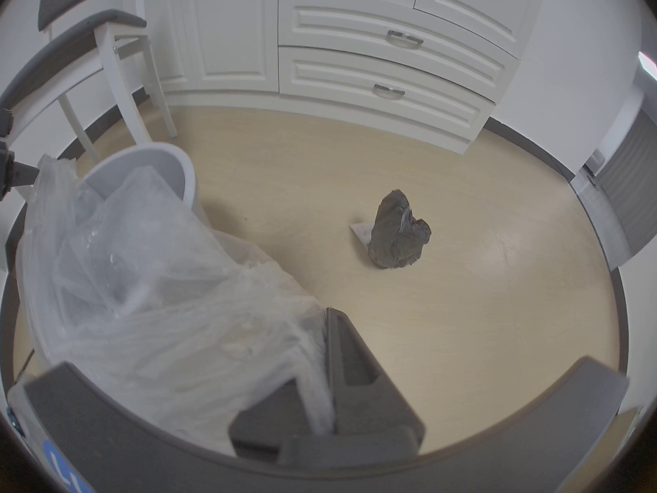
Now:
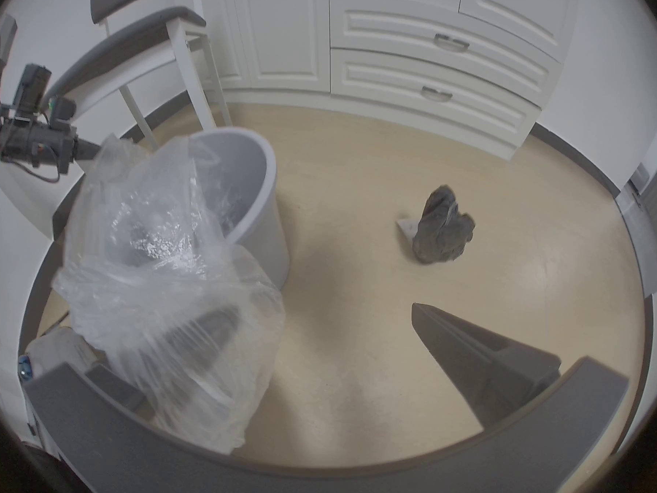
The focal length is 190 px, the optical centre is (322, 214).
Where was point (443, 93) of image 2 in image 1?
[395, 91]
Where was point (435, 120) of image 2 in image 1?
[387, 118]
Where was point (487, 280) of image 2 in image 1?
[448, 276]
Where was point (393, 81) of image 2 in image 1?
[343, 79]
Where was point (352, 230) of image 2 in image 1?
[304, 240]
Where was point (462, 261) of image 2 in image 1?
[420, 261]
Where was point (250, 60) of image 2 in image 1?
[196, 59]
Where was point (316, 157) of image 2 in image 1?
[264, 162]
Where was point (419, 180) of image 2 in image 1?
[372, 181]
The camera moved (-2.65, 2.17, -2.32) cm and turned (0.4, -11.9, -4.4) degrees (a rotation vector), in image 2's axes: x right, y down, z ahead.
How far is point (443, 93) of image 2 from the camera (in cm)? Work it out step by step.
In image 1: (395, 91)
Lens distortion: too large to triangulate
Depth ≈ 51.9 cm
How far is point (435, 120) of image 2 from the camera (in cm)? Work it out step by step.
In image 1: (387, 118)
Lens distortion: too large to triangulate
Depth ≈ 61.4 cm
